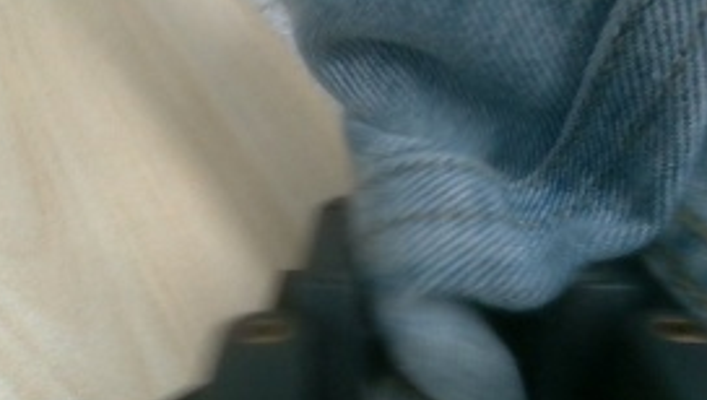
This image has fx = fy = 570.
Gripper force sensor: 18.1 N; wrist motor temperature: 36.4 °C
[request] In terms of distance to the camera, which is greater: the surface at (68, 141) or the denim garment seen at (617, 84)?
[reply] The surface at (68, 141) is more distant.
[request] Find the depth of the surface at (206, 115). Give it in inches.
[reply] That's 5.2 inches.
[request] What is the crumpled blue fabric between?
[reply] The blue fabric is between the dark jaws of the gripper.
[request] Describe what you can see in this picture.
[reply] A dark gripper is at a bunched-up piece of blue denim with visible stitching, above a pale wooden surface.
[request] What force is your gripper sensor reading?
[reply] My gripper force sensor is reading 18.1 N.
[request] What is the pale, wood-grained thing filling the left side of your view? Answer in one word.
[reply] Tabletop
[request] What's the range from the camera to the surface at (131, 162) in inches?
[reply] 5.0 inches or so.
